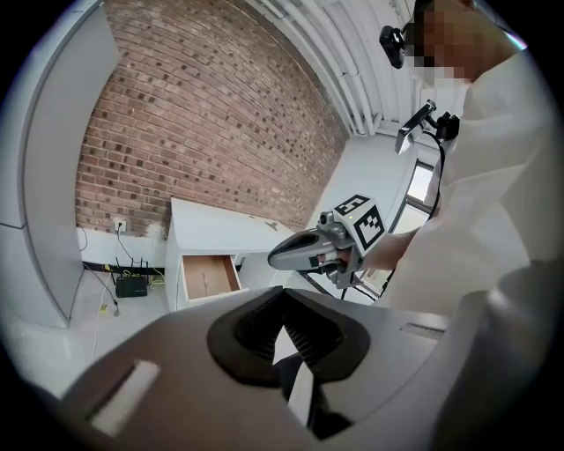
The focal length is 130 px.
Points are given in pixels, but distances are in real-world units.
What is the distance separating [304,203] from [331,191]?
574 millimetres

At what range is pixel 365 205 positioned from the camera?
0.18 meters

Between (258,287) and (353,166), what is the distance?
224.3cm

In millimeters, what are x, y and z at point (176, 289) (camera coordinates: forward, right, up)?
(568, -572, -363)

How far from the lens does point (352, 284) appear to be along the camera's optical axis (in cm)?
22.2

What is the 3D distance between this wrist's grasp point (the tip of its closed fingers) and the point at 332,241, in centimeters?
11.4

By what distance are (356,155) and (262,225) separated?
195.3cm

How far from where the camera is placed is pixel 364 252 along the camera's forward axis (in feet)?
0.60

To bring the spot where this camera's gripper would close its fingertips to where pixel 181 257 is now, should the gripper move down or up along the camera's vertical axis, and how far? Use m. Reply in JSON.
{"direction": "down", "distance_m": 0.111}

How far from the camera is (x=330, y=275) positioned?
223 mm

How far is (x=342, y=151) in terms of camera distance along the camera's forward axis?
2.02 m

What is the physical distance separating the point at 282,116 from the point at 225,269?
141.9 cm

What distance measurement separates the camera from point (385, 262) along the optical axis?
0.713 feet

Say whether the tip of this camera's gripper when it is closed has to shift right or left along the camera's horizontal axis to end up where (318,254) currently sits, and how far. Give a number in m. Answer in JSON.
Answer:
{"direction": "right", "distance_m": 0.048}

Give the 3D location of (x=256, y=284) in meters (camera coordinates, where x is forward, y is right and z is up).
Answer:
(1.341, -0.268, -0.670)

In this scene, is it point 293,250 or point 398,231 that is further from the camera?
point 398,231

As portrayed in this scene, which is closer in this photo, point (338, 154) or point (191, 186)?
point (191, 186)

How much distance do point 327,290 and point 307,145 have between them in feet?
6.94

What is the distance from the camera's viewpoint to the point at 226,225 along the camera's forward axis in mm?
874

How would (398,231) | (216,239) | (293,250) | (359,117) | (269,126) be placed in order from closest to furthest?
(293,250), (216,239), (269,126), (359,117), (398,231)

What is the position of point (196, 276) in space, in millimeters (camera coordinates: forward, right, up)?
(622, -459, -290)

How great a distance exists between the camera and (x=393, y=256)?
21.5cm

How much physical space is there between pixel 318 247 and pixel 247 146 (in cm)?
115.1

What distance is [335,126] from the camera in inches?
63.99

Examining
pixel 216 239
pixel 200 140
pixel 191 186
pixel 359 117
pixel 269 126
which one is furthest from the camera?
pixel 359 117

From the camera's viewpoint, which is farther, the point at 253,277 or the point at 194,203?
the point at 253,277

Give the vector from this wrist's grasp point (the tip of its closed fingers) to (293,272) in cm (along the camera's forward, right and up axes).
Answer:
(210.7, 20.2, -81.1)
